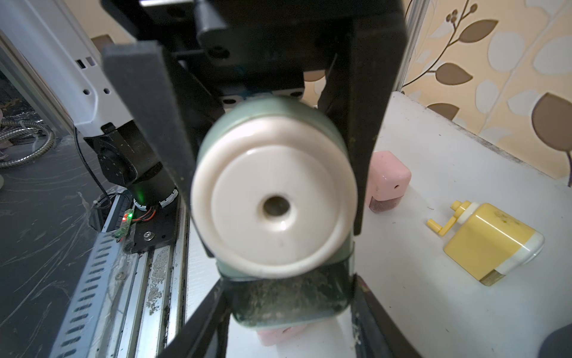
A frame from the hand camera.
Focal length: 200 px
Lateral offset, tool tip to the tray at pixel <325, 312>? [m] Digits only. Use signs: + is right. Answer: 0.016
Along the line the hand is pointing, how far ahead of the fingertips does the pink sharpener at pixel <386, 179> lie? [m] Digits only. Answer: 0.211
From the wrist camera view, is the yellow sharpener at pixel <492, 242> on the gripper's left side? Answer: No
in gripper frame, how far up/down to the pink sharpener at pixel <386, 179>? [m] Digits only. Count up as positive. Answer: -0.054
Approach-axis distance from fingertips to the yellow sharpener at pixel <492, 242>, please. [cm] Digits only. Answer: 12.2
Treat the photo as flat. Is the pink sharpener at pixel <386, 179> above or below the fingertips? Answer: Above
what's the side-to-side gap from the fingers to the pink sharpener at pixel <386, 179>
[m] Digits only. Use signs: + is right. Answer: 0.144
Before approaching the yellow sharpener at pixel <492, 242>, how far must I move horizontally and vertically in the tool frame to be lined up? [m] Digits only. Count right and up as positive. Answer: [0.241, -0.087]
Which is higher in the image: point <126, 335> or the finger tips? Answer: The finger tips
